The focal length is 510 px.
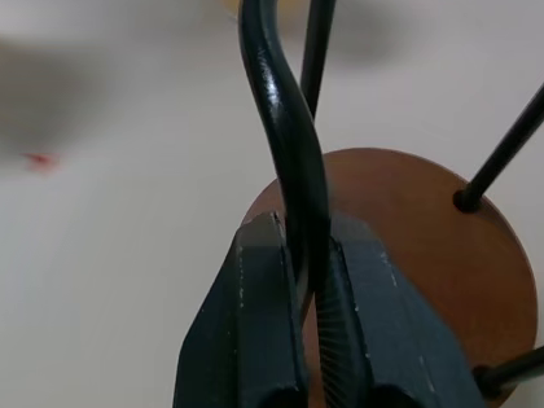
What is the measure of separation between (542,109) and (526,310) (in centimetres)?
6.6

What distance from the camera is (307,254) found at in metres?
0.08

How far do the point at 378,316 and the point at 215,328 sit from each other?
0.02 meters

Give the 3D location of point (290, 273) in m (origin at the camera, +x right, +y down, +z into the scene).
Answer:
(0.002, 0.010, 0.072)

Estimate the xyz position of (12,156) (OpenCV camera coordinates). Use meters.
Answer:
(-0.124, -0.023, 0.234)

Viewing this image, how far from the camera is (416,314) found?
68 millimetres

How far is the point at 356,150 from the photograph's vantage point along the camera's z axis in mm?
190

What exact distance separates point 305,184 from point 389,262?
0.02m

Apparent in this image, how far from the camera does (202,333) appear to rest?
2.67 inches

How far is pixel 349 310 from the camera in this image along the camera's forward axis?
0.227ft

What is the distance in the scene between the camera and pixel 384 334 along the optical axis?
6.5 cm

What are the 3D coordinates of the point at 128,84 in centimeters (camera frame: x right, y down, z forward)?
(-7.6, -6.3, 26.3)

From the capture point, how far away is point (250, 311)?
67mm

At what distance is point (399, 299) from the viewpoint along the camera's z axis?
7.0cm

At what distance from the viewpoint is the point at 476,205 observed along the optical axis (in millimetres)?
184

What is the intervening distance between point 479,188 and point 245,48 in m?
0.13

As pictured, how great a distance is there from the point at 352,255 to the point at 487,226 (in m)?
0.12
